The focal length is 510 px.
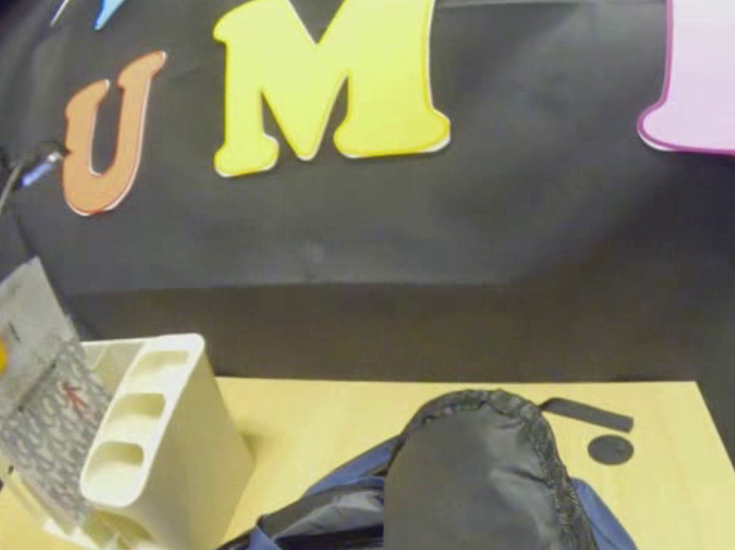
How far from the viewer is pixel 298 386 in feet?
2.633

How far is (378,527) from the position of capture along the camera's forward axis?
1.429 feet

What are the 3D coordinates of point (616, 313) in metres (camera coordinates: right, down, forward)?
(0.302, 0.047, 0.563)

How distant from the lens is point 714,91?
410mm

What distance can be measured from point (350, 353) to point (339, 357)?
0.080ft

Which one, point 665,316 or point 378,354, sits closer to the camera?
point 665,316

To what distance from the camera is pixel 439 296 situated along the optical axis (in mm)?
645

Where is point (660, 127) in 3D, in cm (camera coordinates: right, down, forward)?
(27.9, -19.3, 45.2)

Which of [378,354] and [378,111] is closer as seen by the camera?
[378,111]

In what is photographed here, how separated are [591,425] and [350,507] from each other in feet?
1.057

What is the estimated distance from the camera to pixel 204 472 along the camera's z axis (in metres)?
0.526

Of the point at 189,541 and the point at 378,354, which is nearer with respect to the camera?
the point at 189,541

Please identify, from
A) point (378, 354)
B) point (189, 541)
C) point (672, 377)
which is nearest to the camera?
point (189, 541)

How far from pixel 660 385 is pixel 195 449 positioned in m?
0.613

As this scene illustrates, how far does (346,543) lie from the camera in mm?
446

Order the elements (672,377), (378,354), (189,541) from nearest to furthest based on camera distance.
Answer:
(189,541) < (672,377) < (378,354)

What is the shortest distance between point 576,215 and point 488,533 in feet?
1.527

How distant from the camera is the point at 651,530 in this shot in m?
0.368

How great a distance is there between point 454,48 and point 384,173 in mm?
189

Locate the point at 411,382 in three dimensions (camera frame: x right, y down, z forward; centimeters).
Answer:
(6.5, 17.8, 73.9)

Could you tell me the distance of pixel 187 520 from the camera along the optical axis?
1.535 ft

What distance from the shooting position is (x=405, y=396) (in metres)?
0.710

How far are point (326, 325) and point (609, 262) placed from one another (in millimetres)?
406
